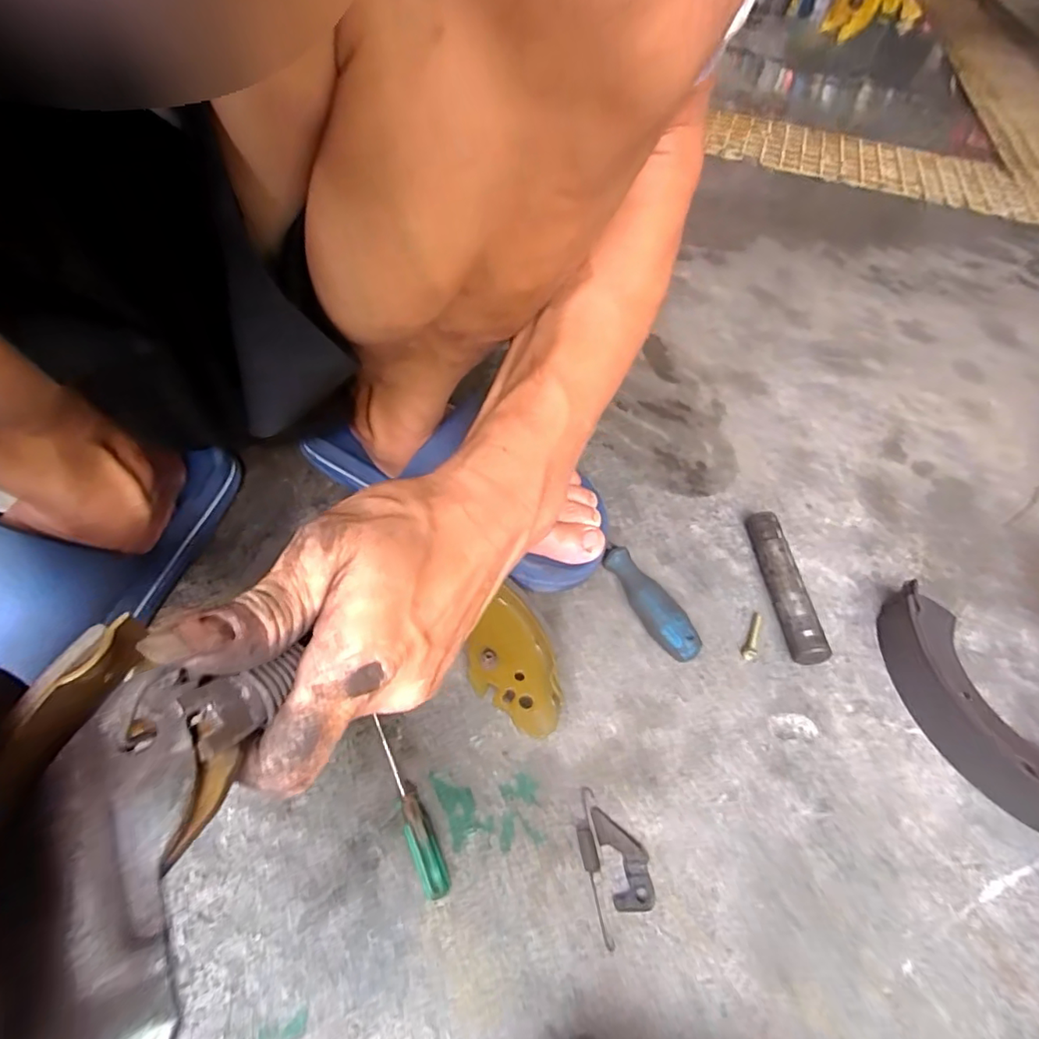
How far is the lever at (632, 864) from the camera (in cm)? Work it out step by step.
Edges: (598, 807), (626, 912)
Real size ≈ 6.2 cm
Size in pixels = √((626 - 598)² + (912 - 807)²) = 109 px
Focal length ≈ 550 px
Depth = focal length × real size / size in pixels = 550 × 6.2 / 109 = 31.3 cm
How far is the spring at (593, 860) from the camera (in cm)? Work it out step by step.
Edges: (583, 787), (606, 948)
Real size ≈ 9.2 cm
Size in pixels = √((606 - 583)² + (948 - 787)²) = 163 px
Depth = focal length × real size / size in pixels = 550 × 9.2 / 163 = 31.0 cm
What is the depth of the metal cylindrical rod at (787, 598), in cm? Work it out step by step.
Edges: (754, 512), (815, 664)
Real size ≈ 12.7 cm
Size in pixels = √((815 - 754)² + (664 - 512)²) = 164 px
Depth = focal length × real size / size in pixels = 550 × 12.7 / 164 = 42.6 cm
